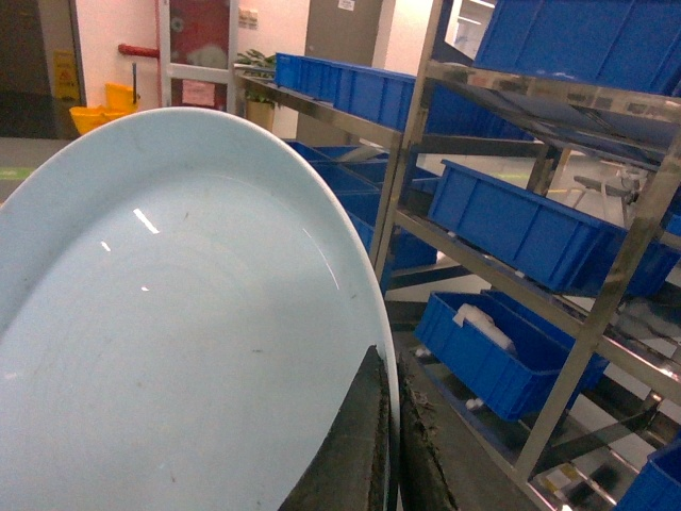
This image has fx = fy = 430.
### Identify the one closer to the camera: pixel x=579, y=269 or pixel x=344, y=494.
pixel x=344, y=494

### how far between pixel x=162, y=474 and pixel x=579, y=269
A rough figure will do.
98 cm

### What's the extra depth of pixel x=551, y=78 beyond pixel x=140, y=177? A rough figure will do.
77 cm

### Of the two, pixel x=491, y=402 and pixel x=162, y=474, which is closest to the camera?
pixel x=162, y=474

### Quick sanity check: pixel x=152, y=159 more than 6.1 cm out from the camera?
yes

